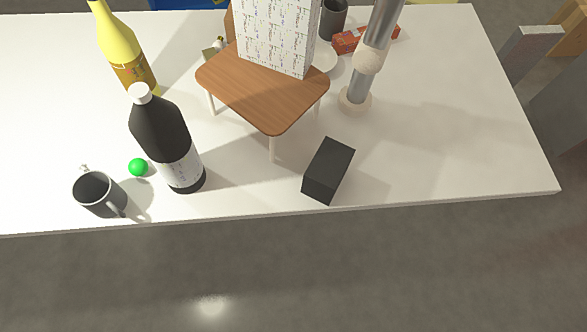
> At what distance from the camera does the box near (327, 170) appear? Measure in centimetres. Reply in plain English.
Somewhere near 69.5 cm.
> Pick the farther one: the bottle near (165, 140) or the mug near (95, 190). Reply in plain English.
It's the mug.
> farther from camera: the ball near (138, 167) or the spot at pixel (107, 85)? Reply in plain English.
The more distant is the spot at pixel (107, 85).
